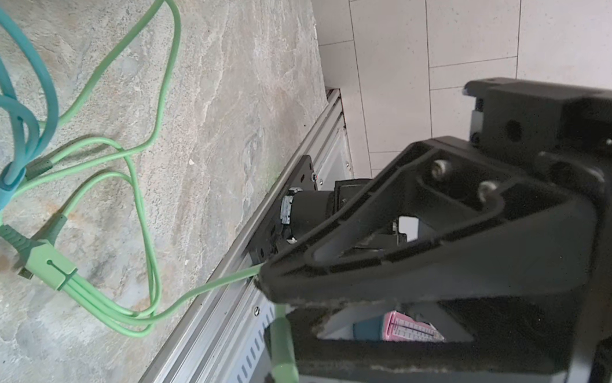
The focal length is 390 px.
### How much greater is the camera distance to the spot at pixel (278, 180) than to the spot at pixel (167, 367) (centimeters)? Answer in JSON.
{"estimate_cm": 19.2}

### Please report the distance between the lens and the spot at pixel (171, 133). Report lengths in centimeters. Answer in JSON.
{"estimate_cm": 31.2}

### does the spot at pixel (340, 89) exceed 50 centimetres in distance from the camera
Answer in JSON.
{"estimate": true}

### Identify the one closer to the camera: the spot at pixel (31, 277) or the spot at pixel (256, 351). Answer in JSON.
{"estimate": "spot at pixel (31, 277)"}

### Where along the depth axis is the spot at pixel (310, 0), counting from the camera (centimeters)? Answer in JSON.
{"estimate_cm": 59.5}

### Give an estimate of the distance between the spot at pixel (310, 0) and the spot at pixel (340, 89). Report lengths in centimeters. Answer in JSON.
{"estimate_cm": 18.0}

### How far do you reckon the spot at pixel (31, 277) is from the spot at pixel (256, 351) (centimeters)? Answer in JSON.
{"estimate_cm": 27.5}

